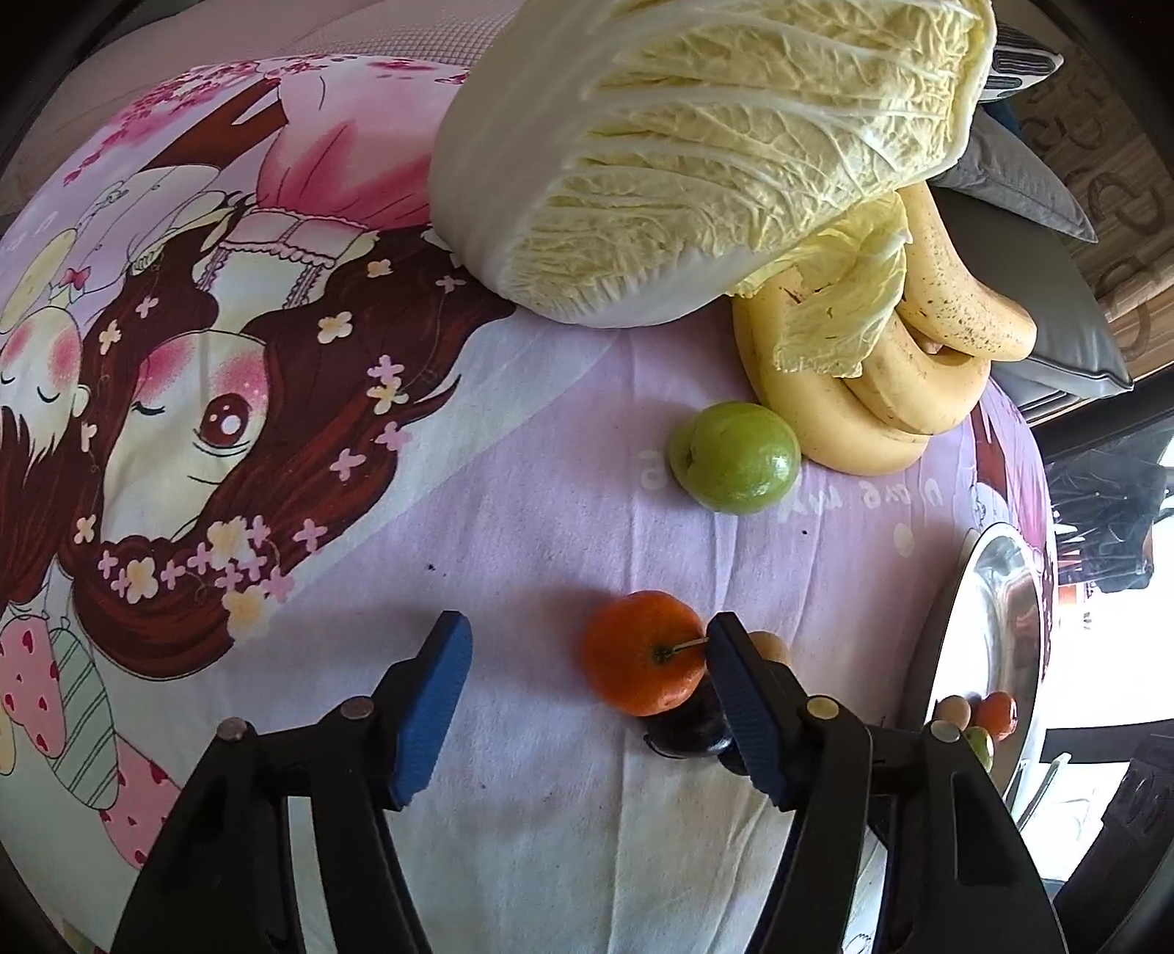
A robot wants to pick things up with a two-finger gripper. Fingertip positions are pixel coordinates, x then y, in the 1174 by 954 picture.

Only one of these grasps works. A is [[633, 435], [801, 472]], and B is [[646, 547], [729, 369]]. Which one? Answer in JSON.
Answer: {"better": "A", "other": "blocked"}

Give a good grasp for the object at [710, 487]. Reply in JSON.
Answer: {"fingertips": [[620, 440], [809, 489]]}

